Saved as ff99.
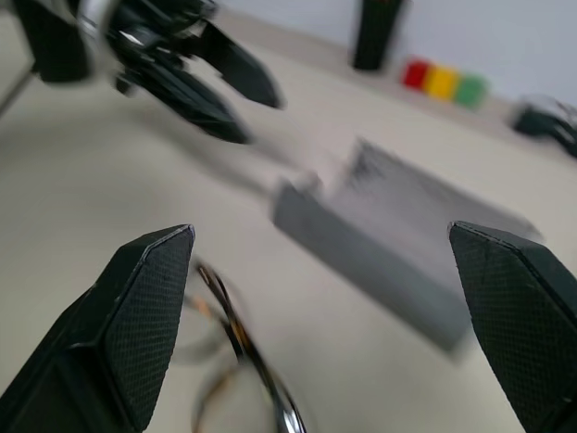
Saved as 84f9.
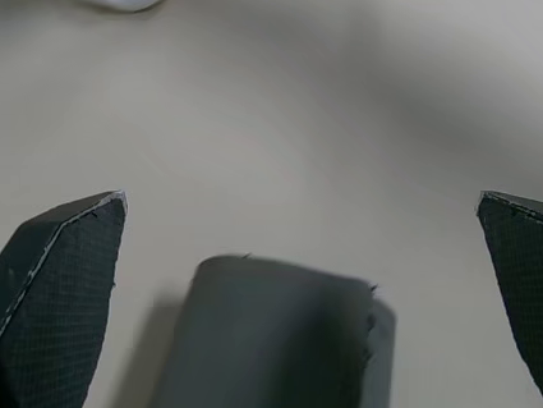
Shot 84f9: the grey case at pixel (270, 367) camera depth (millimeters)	130
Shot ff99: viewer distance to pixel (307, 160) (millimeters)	357
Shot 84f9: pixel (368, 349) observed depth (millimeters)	131
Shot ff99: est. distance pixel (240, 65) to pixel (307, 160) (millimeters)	120
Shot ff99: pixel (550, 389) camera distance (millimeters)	63
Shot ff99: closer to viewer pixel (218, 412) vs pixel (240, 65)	pixel (218, 412)
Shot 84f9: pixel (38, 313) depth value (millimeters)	65
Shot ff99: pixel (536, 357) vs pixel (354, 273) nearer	pixel (536, 357)
